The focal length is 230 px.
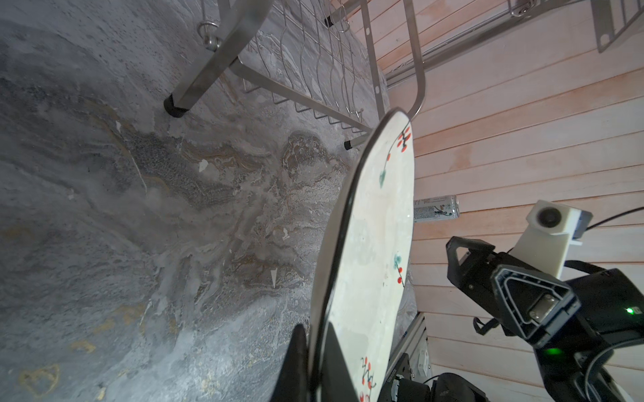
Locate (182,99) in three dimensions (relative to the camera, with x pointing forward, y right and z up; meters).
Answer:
(0.176, -0.104, 0.078)

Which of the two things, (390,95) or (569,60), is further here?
(390,95)

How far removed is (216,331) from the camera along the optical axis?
19.8 cm

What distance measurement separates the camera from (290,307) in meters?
0.269

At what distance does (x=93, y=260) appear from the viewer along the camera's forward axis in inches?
5.61

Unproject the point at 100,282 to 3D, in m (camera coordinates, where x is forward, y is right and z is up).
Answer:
(0.144, -0.137, -0.045)

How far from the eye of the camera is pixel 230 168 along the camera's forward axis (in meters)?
0.229

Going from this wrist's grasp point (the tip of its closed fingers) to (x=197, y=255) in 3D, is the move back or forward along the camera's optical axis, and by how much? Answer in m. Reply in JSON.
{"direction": "forward", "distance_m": 0.099}

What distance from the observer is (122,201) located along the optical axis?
0.519 ft

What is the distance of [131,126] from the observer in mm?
168

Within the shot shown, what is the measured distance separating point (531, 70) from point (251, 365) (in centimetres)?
85.9

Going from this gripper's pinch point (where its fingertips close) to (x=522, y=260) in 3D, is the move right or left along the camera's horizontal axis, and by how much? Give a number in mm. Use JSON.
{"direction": "right", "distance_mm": 239}

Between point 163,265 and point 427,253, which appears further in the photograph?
point 427,253

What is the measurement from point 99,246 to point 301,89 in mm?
301

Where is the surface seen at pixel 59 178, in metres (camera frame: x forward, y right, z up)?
(0.136, -0.154, 0.017)

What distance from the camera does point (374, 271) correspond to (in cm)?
17.2

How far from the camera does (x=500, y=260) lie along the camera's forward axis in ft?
0.884

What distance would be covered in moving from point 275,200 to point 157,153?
12.5cm

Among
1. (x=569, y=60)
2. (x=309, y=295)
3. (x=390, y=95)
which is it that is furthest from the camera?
(x=390, y=95)

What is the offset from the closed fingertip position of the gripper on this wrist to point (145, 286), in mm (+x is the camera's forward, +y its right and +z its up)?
(68, -121, -2)

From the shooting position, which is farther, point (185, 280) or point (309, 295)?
point (309, 295)

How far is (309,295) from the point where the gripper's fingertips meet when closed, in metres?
0.214

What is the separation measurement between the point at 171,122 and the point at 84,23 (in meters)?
0.073

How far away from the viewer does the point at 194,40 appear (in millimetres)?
217

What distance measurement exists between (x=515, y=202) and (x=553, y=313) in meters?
0.494

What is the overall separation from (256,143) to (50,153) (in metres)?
0.159

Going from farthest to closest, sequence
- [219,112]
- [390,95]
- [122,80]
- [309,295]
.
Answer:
[390,95] > [309,295] > [219,112] > [122,80]
